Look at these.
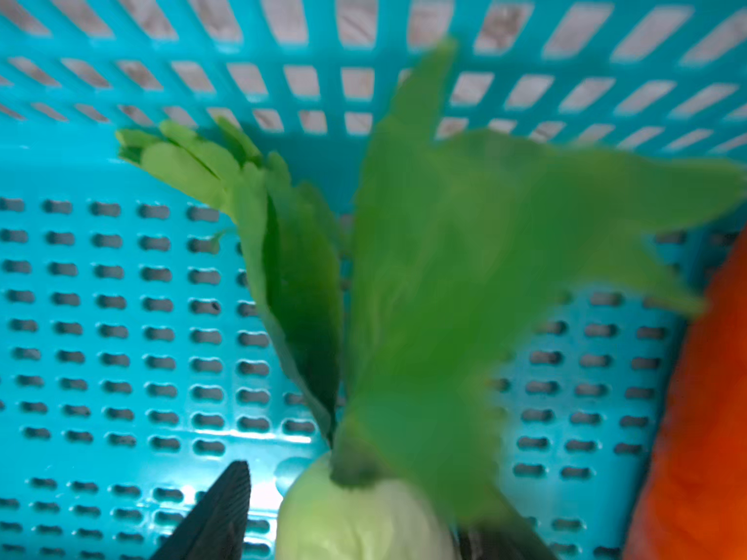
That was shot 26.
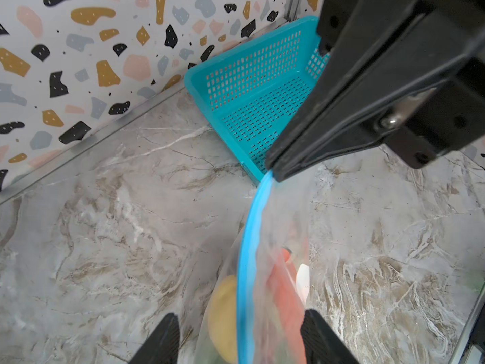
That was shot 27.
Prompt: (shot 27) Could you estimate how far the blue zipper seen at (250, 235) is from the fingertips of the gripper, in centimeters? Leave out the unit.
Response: 3.6

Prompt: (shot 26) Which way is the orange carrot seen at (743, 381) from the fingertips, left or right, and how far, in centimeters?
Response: right: 9.9

